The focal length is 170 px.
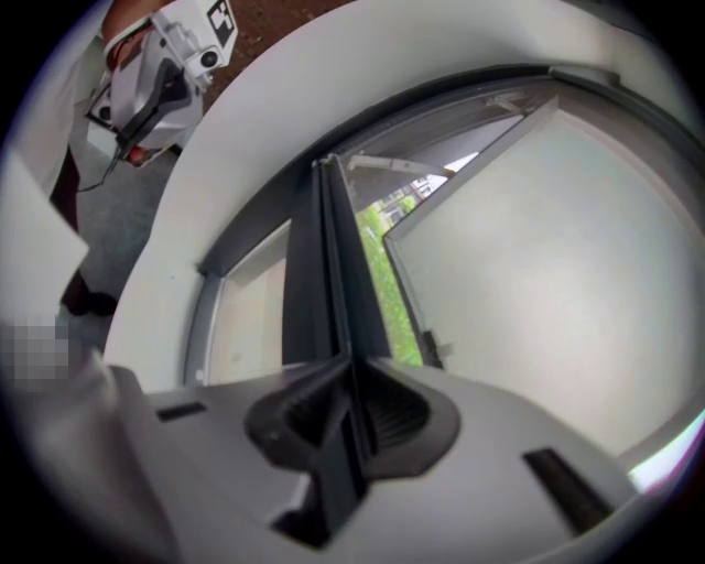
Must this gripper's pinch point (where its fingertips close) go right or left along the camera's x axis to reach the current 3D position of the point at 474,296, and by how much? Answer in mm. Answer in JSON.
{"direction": "right", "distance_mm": 280}

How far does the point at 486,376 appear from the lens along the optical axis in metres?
0.260

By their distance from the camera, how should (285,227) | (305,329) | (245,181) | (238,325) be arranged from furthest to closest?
(238,325)
(285,227)
(245,181)
(305,329)

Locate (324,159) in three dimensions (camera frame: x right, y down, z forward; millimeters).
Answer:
(-69, -263, 321)

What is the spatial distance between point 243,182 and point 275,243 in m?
0.223

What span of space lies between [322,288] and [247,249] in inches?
21.76

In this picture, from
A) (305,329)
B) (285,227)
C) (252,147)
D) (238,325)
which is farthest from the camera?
(238,325)

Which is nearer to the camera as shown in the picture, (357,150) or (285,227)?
(357,150)

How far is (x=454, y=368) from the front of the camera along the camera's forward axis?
31.5 cm

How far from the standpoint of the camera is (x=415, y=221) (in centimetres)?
50.9

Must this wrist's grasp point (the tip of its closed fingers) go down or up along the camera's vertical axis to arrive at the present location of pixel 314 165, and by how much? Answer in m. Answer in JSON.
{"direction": "up", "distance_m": 0.305}

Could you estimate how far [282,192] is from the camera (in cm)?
40.8

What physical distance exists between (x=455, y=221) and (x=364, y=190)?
27.5 centimetres

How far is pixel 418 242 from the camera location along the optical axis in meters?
0.498

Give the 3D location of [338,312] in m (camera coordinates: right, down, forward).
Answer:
(-0.014, 0.030, 0.138)

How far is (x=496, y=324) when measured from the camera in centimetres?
28.0

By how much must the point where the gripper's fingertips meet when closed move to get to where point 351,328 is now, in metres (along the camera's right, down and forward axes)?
(0.004, -0.012, 0.023)

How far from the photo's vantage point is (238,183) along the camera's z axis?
374mm

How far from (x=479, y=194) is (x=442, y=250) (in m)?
0.196

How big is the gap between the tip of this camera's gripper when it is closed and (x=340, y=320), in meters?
0.034

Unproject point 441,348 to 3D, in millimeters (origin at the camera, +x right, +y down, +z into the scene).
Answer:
(194, 162, 335)

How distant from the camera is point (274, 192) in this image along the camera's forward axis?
1.331 feet

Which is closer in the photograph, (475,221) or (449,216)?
(475,221)

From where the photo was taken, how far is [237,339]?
0.651 m

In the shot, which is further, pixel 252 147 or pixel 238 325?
pixel 238 325

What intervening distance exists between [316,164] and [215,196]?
13.20 inches

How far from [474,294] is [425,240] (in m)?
0.216
